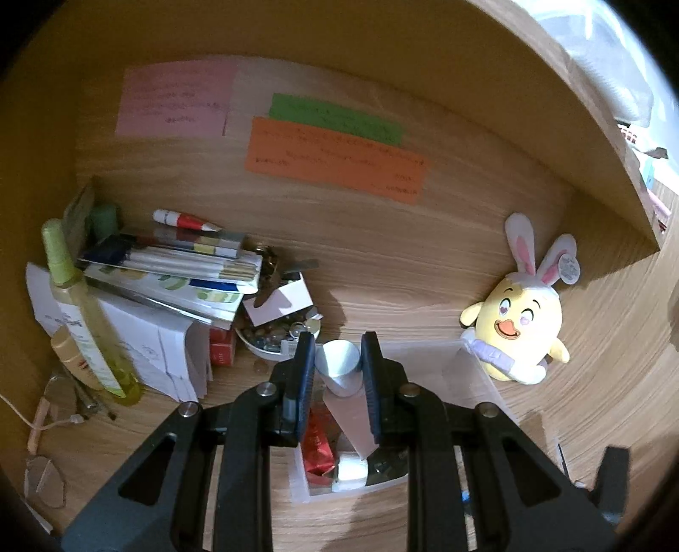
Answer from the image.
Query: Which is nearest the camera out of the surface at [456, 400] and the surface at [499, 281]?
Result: the surface at [456, 400]
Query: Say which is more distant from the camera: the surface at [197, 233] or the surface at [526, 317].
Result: the surface at [526, 317]
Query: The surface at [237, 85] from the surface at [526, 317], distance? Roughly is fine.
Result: about 48 centimetres
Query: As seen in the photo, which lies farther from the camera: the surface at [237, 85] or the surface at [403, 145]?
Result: the surface at [403, 145]
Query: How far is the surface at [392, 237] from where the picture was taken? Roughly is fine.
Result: about 34 centimetres
